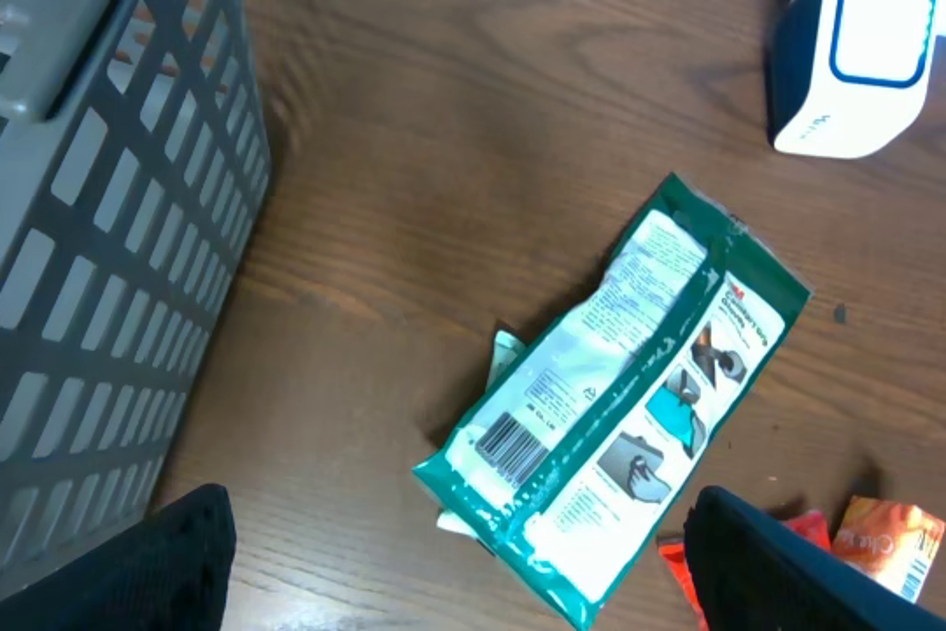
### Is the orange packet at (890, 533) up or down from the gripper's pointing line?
down

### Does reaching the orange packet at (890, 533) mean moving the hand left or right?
right

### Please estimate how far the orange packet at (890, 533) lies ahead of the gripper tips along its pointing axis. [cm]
18.3

